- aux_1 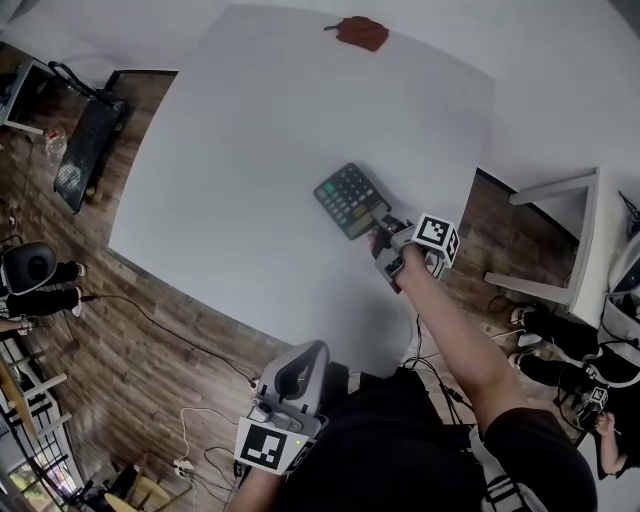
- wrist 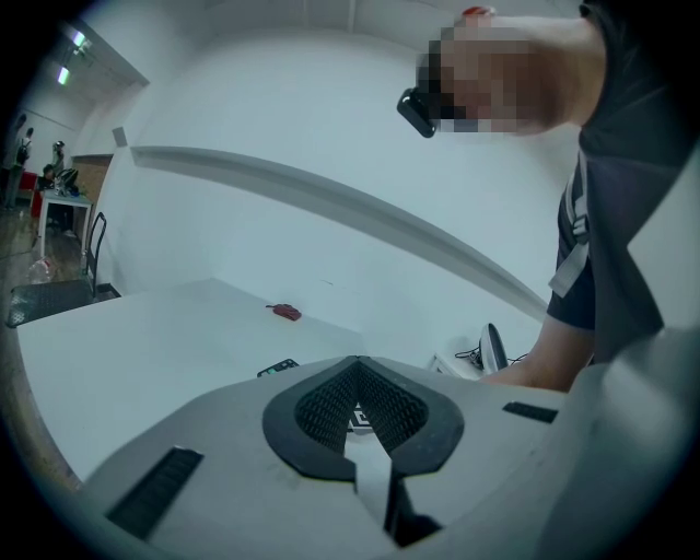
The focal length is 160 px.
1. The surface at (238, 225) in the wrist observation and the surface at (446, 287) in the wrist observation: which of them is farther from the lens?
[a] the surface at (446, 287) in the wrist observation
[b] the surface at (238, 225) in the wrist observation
[a]
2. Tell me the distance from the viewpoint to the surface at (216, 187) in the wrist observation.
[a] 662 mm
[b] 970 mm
[a]
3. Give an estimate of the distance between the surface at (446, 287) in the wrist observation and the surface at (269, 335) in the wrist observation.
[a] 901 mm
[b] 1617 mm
[a]
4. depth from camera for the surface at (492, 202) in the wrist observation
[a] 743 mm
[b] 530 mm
[a]
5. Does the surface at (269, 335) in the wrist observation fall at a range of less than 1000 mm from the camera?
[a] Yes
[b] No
[a]
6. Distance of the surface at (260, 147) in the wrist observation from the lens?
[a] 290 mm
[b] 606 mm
[b]
